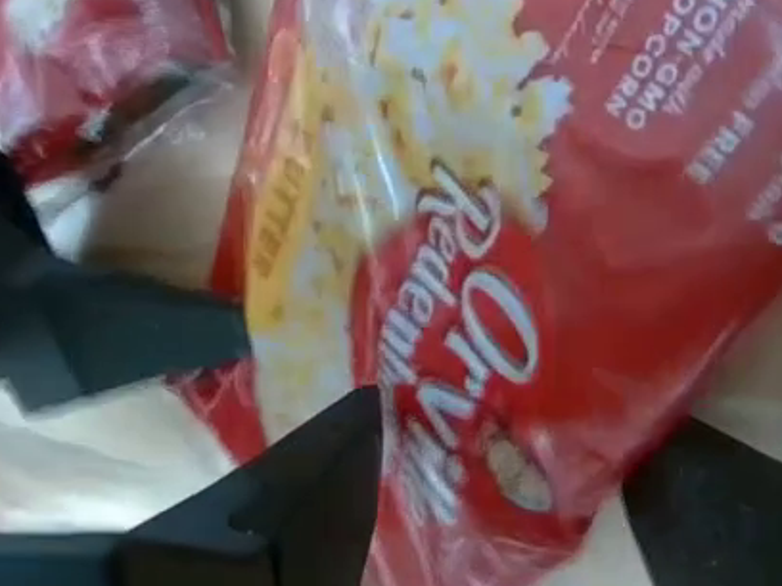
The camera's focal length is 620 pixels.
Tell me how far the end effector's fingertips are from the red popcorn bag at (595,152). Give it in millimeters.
51 millimeters away.
